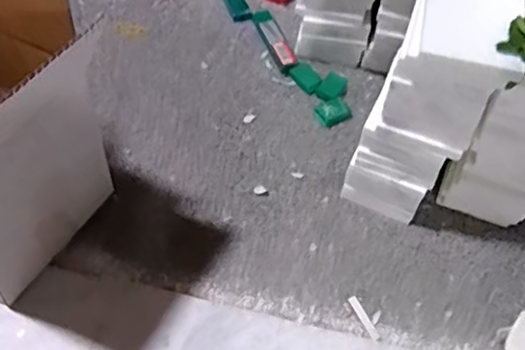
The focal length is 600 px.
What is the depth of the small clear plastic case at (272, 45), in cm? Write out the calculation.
Edges: (258, 11), (290, 68)
Physical span ~ 7.9 cm
Span in the image = sqrt((290 - 258)**2 + (68 - 11)**2) = 65 px
Distance = focal length * physical span / span in the image = 600 * 7.9 / 65 = 72.9 cm
